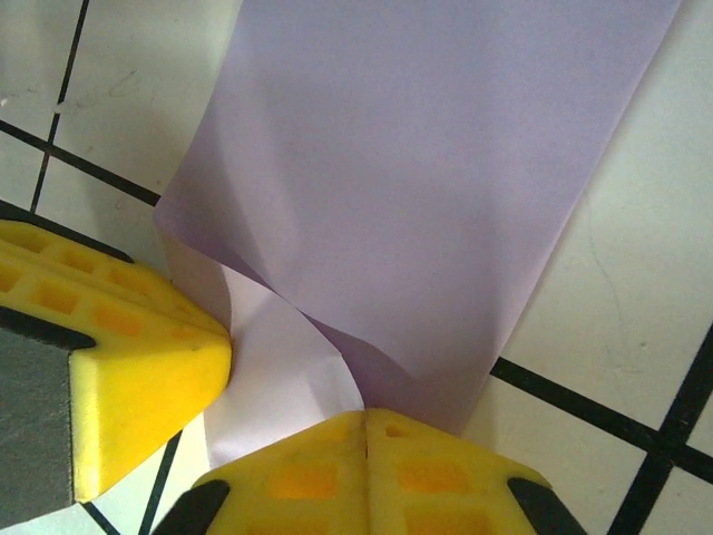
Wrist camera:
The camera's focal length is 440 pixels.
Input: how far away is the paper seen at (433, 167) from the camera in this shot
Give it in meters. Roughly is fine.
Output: 0.09
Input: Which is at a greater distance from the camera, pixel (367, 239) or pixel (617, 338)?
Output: pixel (367, 239)
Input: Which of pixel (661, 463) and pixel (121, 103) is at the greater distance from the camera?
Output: pixel (121, 103)
